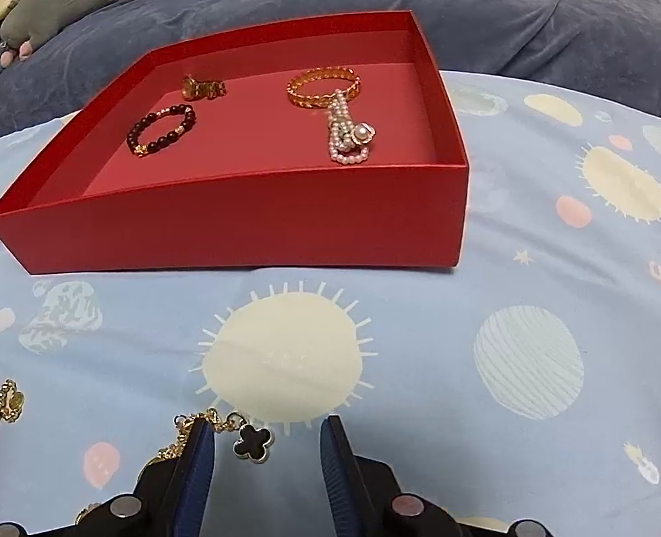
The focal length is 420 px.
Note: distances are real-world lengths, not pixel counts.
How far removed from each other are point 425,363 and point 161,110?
310 millimetres

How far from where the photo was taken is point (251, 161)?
0.24 meters

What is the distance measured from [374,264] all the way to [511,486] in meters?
0.10

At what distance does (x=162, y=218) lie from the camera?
0.16 meters

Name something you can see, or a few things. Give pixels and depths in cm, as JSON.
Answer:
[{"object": "black clover charm", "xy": [253, 442], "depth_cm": 13.0}, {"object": "red open box", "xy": [238, 219], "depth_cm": 16.0}]

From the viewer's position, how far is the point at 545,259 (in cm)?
17.1

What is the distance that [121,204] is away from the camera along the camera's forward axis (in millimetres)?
156

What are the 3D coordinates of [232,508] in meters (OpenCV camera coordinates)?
(-0.030, 0.077, 0.114)

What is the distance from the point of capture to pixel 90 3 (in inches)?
34.59

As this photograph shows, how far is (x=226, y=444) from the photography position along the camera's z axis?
0.13m

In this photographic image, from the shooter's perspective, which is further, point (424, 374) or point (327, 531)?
point (424, 374)

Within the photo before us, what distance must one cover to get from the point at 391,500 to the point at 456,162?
0.12m

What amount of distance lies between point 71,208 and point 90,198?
14mm

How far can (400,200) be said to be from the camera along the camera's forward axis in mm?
144

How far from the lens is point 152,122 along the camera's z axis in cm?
31.1

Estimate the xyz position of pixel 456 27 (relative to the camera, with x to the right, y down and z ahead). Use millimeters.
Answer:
(230, -414, 604)

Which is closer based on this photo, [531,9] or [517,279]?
[517,279]

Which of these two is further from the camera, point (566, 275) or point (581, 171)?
point (581, 171)
